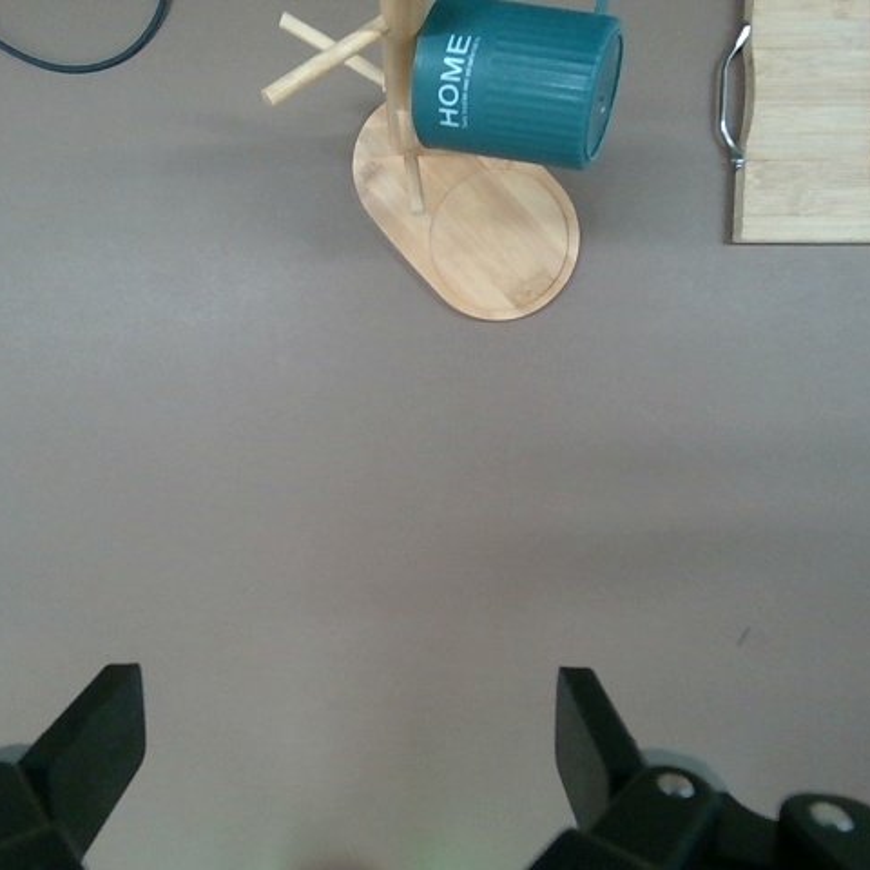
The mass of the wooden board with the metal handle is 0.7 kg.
**Question:** What is the separation between the fingertips and the cup at (515, 80) in m? Reply in plain English.
**Answer:** That's about 0.324 metres.

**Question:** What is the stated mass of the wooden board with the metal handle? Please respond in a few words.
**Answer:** 0.7 kg

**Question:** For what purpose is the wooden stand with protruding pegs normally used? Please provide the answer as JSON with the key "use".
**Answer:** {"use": "holding or hanging mugs"}

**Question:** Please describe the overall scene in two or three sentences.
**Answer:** A teal mug bearing the word "HOME" hangs on a wooden peg stand with a rounded base, which rests on a plain greyish surface. Part of a light wooden board with a metal handle is visible at the upper right, and a dark cable curves through the upper left corner. Two black gripper fingers extend into view from the bottom of the image.

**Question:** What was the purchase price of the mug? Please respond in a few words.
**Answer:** The photo cannot show that.

